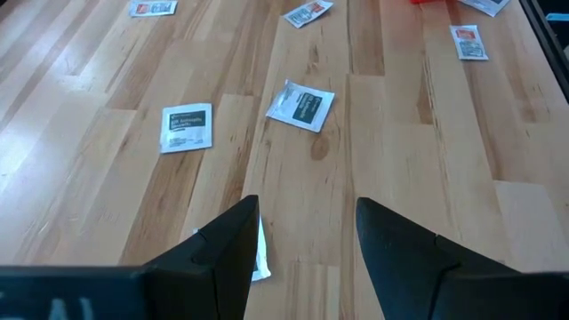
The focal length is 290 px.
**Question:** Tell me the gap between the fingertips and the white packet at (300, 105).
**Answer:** 210 millimetres

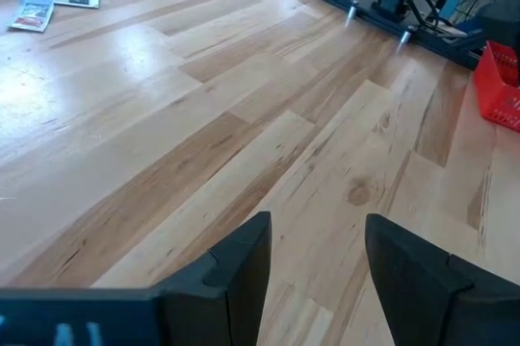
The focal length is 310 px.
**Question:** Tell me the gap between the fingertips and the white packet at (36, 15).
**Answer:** 422 millimetres

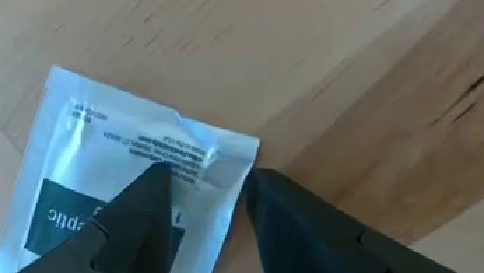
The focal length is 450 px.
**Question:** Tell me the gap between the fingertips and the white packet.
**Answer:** 34 millimetres

